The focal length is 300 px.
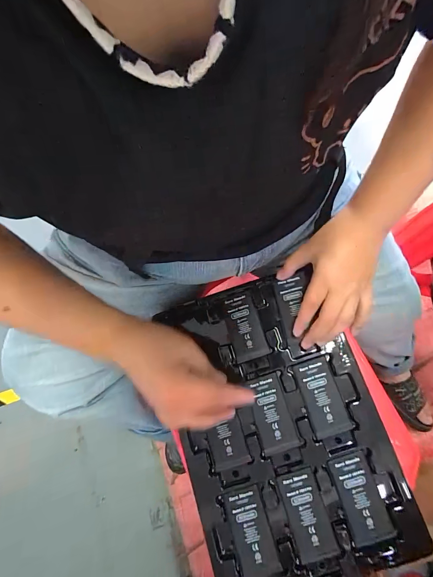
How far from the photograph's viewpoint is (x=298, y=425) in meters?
0.337

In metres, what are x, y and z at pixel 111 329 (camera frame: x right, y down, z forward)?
(-0.095, 0.038, 0.282)

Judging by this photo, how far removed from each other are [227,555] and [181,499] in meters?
0.606

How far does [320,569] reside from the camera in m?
0.298

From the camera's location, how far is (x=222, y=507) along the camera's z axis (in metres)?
0.332

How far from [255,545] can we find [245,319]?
24.4 centimetres

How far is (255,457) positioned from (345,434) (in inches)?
4.17

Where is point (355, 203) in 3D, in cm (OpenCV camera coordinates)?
(14.6, -8.7, 29.7)

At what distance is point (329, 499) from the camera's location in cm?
31.4

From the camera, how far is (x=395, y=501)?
300 mm

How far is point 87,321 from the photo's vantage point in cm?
27.9

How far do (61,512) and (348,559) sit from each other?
3.000 feet

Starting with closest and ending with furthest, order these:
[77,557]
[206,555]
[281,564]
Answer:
[281,564] → [206,555] → [77,557]

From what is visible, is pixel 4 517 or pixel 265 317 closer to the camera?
pixel 265 317

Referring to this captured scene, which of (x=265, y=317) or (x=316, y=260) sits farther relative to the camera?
(x=265, y=317)

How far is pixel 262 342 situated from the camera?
14.45 inches

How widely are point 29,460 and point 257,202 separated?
1078 millimetres

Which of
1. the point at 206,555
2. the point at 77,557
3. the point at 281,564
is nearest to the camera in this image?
the point at 281,564

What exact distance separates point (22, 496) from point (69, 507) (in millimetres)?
150

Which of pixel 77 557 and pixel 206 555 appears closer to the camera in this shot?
pixel 206 555

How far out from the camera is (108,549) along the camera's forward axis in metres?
0.852

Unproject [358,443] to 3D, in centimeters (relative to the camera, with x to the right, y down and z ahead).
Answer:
(16.0, 17.2, 31.9)

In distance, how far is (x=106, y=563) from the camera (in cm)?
84.3
